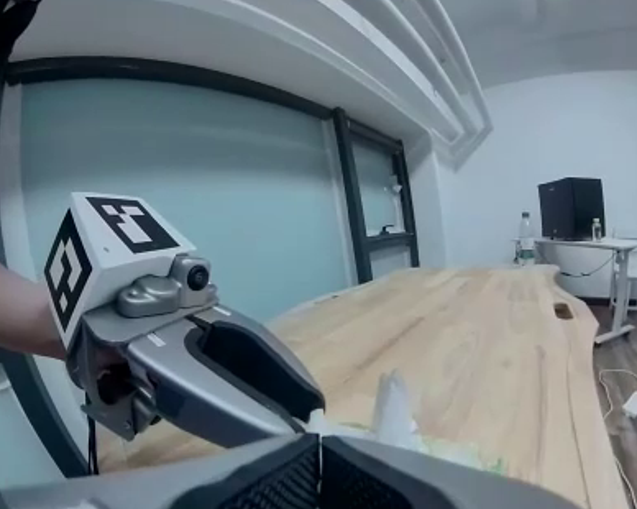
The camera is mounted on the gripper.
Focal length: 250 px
### Please tell me the depth of the spot at 406,100 as seen from the camera. Use a full sentence.
The spot at 406,100 is at a depth of 1.91 meters.

### Depth to the spot at 329,133, please. Use a full sentence.
From the look of it, the spot at 329,133 is 1.67 meters from the camera.

### Camera distance of the spot at 199,114? Use a full sentence.
The depth at the spot at 199,114 is 1.03 meters.

### How far does the spot at 307,444 lie from the point of view of this shot? Use a full sentence.
In camera coordinates, the spot at 307,444 has a depth of 0.08 meters.

### Could you estimate how far the spot at 399,184 is from the camera? Use a full sentence.
The depth of the spot at 399,184 is 2.35 meters.

### Are the camera and the spot at 306,227 more than 0.6 meters apart?
yes

